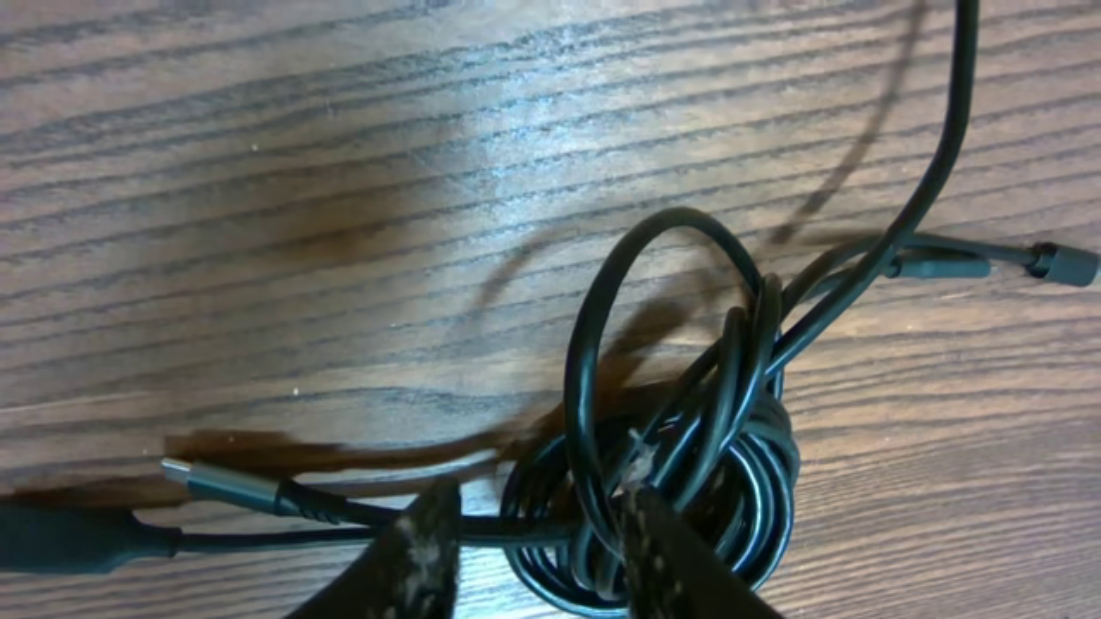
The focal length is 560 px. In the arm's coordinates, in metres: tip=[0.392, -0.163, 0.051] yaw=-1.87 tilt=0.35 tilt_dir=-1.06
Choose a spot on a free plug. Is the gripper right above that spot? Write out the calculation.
Free plug: pixel (205, 485)
Going straight down, the gripper lands at: (496, 391)
Gap right in the picture ≈ -0.071 m
Gap up in the picture ≈ -0.015 m
Picture right, in the arm's axes = (cos(yaw), sin(yaw)) = (cos(-1.87), sin(-1.87)) = (-0.295, -0.956)
Picture up, in the arm's axes = (-sin(yaw), cos(yaw)) = (0.956, -0.295)
Move = gap right * picture right + gap up * picture up = -0.071 * (-0.295, -0.956) + (-0.015) * (0.956, -0.295) = (0.007, 0.072) m
New position = tip + move = (0.392, -0.163) + (0.007, 0.072) = (0.399, -0.091) m
Length of the move = sqrt(0.007^2 + 0.072^2) = 0.072 m
Lined up (within 0.02 m)? 0.072 >= 0.02, so no
